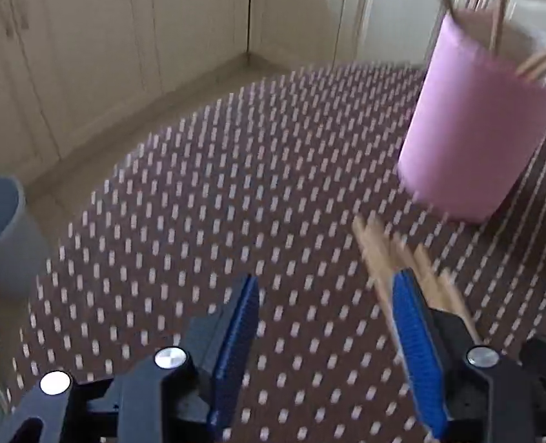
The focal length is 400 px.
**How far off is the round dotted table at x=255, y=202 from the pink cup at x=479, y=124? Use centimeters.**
13.5

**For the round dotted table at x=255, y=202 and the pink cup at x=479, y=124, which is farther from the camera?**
round dotted table

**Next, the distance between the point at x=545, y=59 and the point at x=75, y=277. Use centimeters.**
29.3

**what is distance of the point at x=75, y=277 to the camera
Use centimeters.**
20.0

